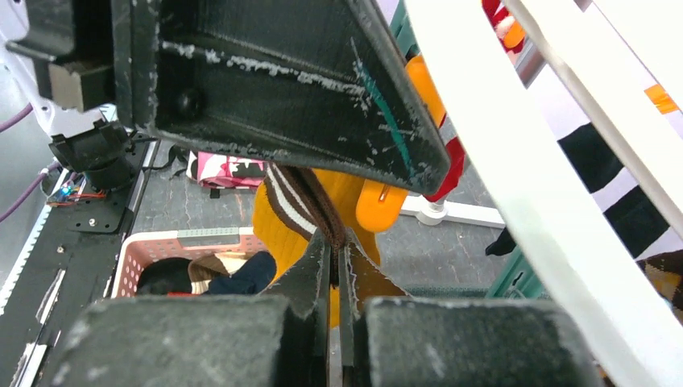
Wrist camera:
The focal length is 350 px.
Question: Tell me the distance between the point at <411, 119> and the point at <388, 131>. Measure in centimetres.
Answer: 0.7 centimetres.

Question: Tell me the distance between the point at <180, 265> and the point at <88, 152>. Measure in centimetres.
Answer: 19.3 centimetres.

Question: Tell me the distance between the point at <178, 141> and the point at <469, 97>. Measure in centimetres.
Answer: 7.2 centimetres.

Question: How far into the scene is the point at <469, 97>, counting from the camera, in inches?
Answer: 3.1 inches.

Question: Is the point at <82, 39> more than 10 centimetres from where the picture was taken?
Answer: No.

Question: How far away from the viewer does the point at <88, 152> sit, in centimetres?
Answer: 45.8 centimetres.

